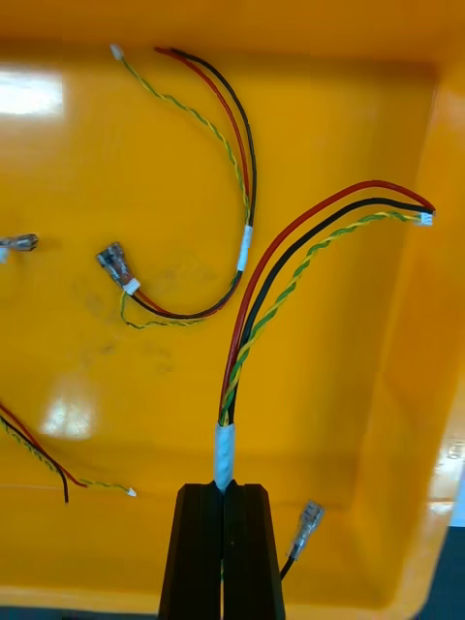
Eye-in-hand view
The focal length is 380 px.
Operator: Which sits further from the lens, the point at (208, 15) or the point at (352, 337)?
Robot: point at (352, 337)
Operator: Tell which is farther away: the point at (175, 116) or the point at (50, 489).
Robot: point at (50, 489)
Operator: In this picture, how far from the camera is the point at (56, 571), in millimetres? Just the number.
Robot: 215
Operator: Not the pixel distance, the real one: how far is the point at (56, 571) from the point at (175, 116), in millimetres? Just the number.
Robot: 255
